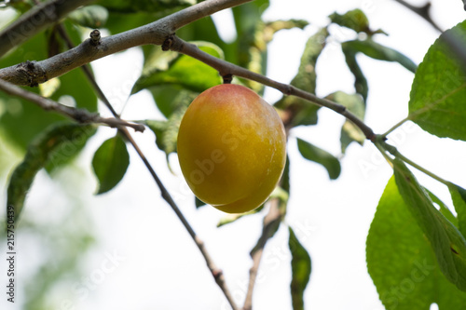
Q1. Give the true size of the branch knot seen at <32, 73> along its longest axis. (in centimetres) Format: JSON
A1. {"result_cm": 1.1}

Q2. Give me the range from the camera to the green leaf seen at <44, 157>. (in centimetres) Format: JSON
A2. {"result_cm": 38.0}

